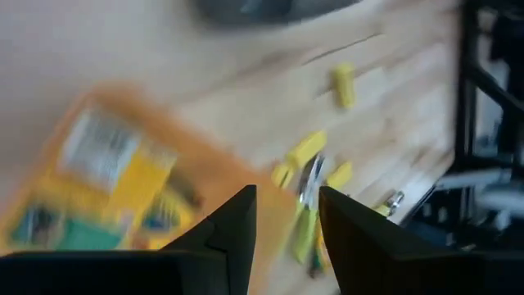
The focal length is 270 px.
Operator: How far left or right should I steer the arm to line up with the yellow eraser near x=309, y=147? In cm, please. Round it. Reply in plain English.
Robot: The lateral offset of the yellow eraser near x=309, y=147 from the gripper fingertips is 4 centimeters right.
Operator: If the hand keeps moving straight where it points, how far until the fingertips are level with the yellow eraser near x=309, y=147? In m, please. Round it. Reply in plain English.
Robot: Only counting the approach direction, the yellow eraser near x=309, y=147 is forward of the fingertip plane by 0.20 meters.
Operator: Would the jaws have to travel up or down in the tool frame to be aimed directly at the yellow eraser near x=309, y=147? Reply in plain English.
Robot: To aim directly at the yellow eraser near x=309, y=147, the end effector must shift, in its own frame, down.
